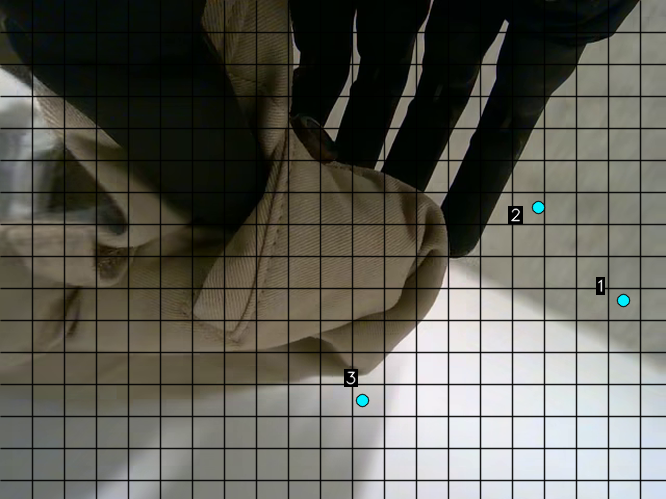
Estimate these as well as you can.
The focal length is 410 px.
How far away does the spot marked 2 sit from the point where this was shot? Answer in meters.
0.566 m
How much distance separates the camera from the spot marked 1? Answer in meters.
0.560 m
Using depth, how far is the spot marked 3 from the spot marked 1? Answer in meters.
0.480 m
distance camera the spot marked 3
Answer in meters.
0.274 m
